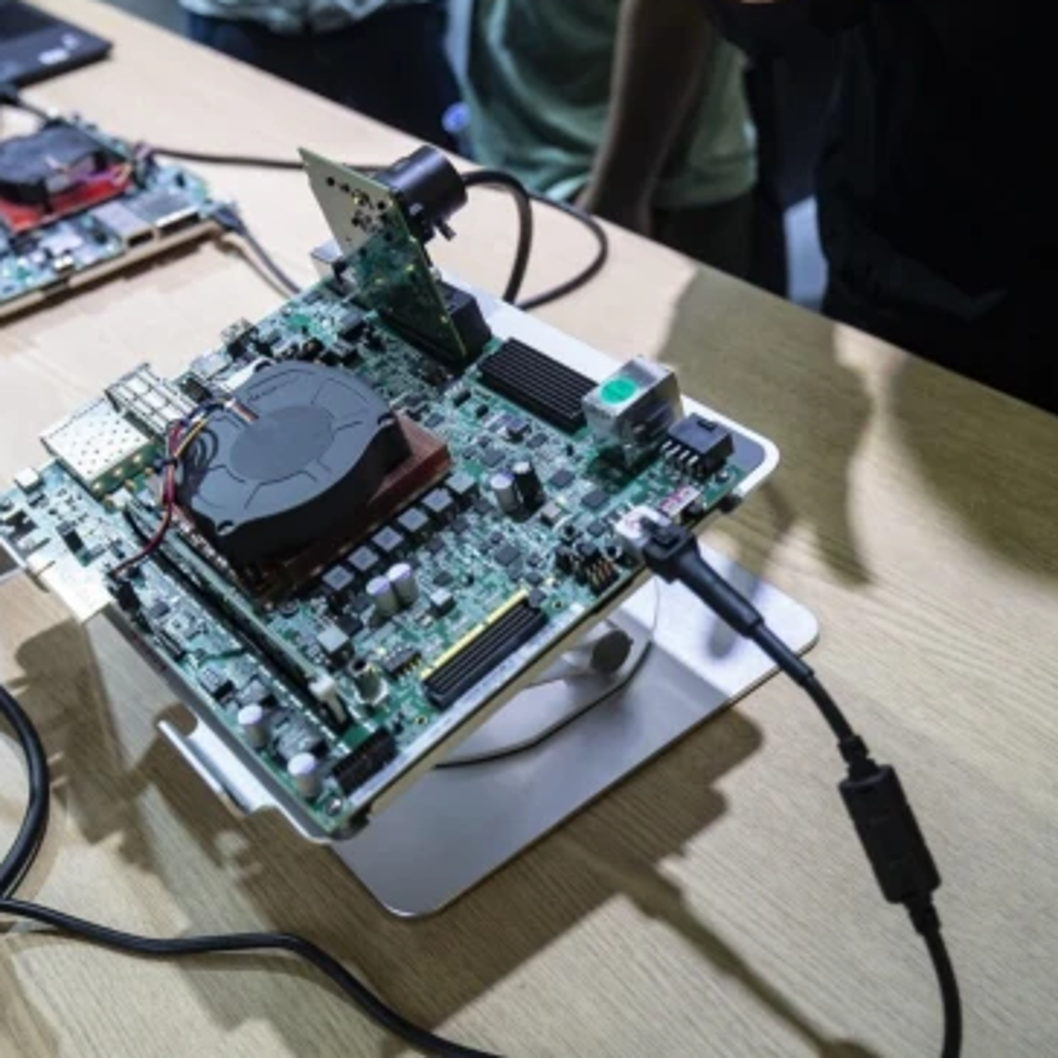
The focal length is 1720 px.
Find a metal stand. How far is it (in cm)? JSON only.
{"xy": [568, 742], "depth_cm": 61.8}
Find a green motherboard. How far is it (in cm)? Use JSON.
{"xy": [385, 547], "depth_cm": 58.1}
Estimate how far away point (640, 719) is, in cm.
62.2
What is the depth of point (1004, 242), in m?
0.835
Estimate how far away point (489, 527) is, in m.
0.590
